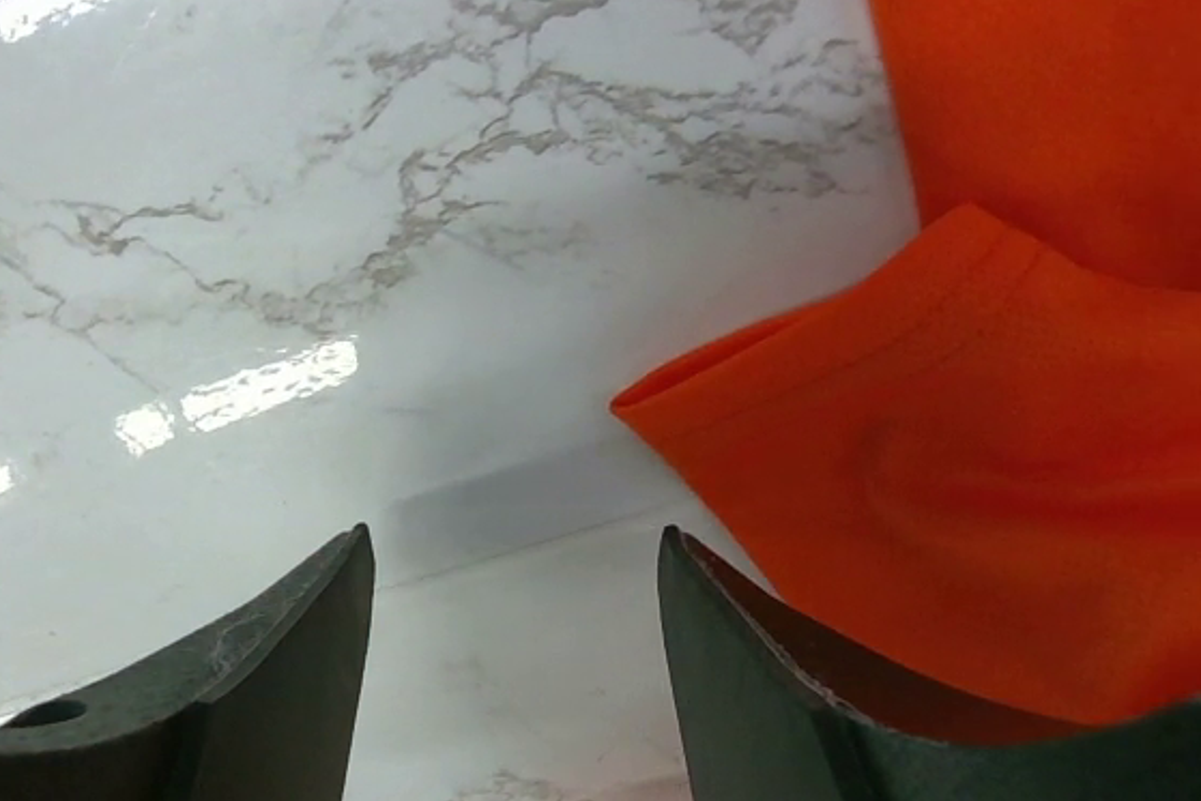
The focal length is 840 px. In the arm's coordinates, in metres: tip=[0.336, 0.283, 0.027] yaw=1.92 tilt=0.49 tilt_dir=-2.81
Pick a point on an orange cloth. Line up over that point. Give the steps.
Orange cloth: at (1045, 48)
Going straight down, the gripper lands at: (511, 519)
Offset right in the picture ≈ 0.079 m
Offset up in the picture ≈ 0.082 m
Picture right, in the arm's axes = (cos(yaw), sin(yaw)) = (cos(1.92), sin(1.92)) = (-0.342, 0.940)
Picture up, in the arm's axes = (-sin(yaw), cos(yaw)) = (-0.940, -0.342)
Move = offset right × picture right + offset up × picture up = 0.079 × (-0.342, 0.940) + 0.082 × (-0.940, -0.342) = (-0.104, 0.046) m
Target = tip + move = (0.336, 0.283) + (-0.104, 0.046) = (0.232, 0.329) m
Length of the move = √((-0.104)² + 0.046²) = 0.114 m
Already lined up (within 0.02 m)? 0.114 ≥ 0.02, so no
